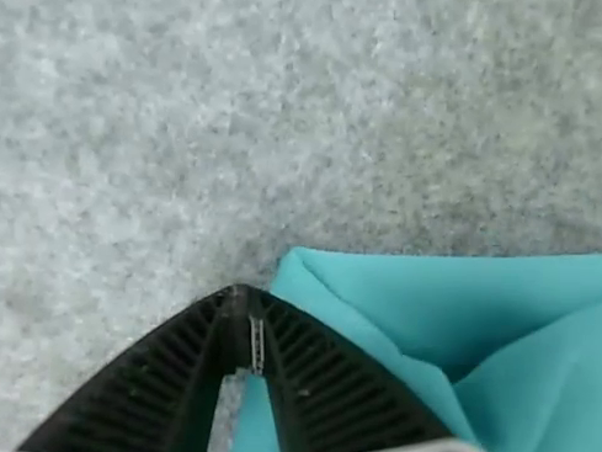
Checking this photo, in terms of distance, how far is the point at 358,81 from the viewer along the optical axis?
12.1 centimetres

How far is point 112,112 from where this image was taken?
0.377 ft

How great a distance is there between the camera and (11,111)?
0.366 ft

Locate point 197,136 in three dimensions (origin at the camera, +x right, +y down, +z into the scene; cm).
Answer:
(-2.2, -1.9, 11.9)

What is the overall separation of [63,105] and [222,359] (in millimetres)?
62

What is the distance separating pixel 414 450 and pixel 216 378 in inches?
1.81

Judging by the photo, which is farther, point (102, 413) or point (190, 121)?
point (190, 121)

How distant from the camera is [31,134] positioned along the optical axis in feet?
0.372

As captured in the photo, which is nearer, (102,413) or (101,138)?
(102,413)

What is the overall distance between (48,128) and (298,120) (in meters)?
0.053

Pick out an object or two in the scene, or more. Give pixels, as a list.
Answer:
- crumpled teal cotton shirt (506, 378)

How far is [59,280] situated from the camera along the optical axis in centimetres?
12.2

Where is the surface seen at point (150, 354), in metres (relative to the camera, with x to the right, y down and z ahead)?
(-0.028, 0.023, 0.103)

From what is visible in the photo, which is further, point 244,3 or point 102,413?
point 244,3

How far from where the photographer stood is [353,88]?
0.398ft

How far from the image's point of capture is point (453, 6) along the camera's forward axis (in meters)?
0.120

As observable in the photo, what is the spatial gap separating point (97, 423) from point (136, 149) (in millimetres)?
56

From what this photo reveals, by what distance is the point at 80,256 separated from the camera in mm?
121
